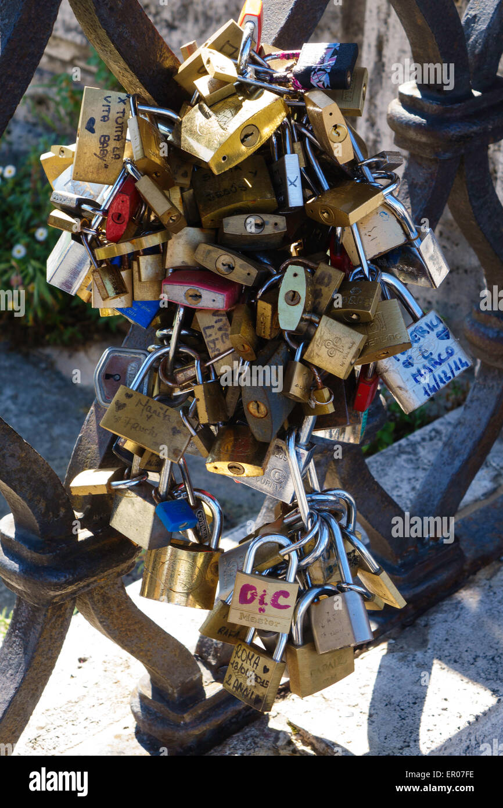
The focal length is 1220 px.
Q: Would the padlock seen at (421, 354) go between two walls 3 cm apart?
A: No
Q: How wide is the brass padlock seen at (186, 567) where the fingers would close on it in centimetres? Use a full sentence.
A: The real-world width of the brass padlock seen at (186, 567) is close to 4.7 cm.
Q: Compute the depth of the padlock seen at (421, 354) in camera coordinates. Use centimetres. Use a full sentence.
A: The picture puts the padlock seen at (421, 354) at a depth of 74.3 cm.
